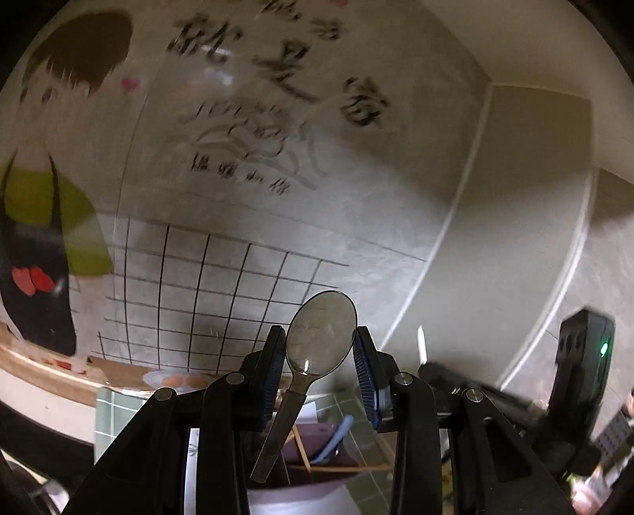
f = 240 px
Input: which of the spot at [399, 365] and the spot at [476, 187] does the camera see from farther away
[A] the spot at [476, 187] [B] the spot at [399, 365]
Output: B
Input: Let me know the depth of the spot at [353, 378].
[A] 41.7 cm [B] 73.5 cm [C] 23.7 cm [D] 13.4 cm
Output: A
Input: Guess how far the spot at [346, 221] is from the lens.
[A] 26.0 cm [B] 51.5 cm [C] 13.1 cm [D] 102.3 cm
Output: A
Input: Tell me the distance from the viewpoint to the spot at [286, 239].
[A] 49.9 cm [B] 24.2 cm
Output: B
